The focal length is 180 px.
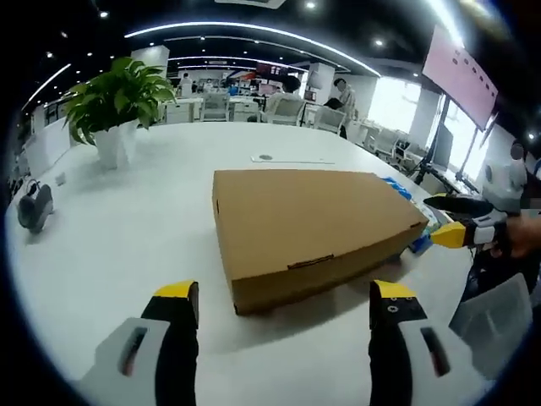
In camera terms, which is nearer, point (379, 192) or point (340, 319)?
point (340, 319)

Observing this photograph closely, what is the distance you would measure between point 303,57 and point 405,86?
3557mm

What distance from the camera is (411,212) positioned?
0.22m

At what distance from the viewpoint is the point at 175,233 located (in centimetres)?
23.3

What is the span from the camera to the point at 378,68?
3.47 meters

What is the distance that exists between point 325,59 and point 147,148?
6.27m

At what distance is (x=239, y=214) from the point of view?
0.519 feet

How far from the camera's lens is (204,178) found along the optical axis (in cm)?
37.2

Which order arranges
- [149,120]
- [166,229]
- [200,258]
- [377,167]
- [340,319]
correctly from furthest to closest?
1. [377,167]
2. [149,120]
3. [166,229]
4. [200,258]
5. [340,319]

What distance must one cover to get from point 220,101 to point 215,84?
361.2 centimetres

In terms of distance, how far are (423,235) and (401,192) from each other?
151mm

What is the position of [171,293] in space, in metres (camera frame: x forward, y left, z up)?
(0.078, 0.062, -0.050)

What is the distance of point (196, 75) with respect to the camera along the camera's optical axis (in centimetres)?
454.7

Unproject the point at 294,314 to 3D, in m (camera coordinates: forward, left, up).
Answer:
(0.174, -0.015, -0.122)

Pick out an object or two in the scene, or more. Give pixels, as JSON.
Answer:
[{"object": "white table", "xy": [127, 220]}]

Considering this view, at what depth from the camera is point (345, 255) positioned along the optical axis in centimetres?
14.1

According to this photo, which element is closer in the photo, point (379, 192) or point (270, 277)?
point (270, 277)

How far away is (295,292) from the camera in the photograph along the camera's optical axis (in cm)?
15.3
